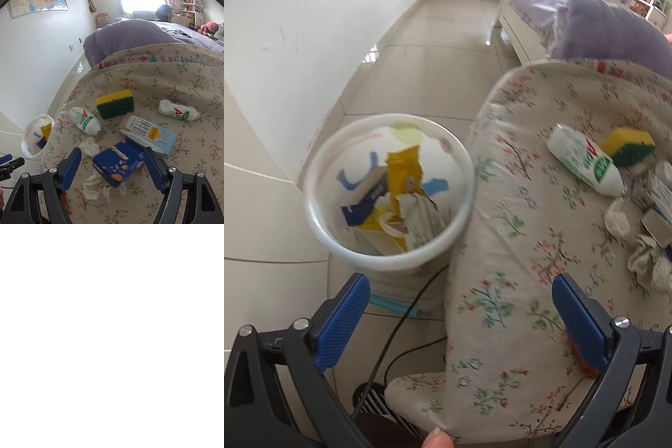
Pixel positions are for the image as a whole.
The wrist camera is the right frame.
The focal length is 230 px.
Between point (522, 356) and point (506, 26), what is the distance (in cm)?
156.3

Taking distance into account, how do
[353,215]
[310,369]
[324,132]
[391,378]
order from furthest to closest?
[324,132] → [391,378] → [353,215] → [310,369]

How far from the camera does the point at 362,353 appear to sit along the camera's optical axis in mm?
411

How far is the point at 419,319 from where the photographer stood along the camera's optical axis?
452 mm

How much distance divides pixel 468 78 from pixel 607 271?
35.15 inches

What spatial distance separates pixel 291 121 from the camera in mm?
389

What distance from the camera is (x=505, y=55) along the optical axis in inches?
36.33

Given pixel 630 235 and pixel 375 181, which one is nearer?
pixel 630 235

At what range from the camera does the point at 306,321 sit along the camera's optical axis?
2.71 inches

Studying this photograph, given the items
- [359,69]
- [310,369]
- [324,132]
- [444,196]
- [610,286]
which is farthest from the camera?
[359,69]

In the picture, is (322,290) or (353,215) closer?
(353,215)

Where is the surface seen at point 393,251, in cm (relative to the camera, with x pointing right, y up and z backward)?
(-9.0, -4.4, -36.2)

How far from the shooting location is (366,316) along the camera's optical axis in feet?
1.453

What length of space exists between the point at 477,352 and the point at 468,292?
51mm

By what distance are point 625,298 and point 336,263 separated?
1.782 feet

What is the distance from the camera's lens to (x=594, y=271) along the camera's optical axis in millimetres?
191

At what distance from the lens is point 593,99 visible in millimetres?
245

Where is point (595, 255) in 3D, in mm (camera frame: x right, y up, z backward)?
(155, -35, -198)

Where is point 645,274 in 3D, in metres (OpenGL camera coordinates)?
(0.219, -0.060, -0.174)

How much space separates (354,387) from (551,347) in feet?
1.486

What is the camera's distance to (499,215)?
201 millimetres
